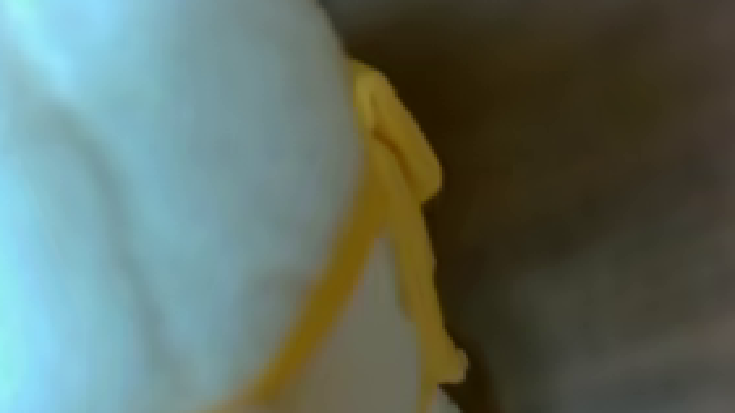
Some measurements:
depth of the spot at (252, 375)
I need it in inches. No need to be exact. 3 in.
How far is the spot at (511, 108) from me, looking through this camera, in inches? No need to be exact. 5 in.
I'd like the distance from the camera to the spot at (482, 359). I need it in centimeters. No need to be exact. 12 cm.
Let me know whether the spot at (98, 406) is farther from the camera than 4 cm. Yes.
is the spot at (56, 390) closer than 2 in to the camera No.
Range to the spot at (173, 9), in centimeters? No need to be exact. 9 cm.
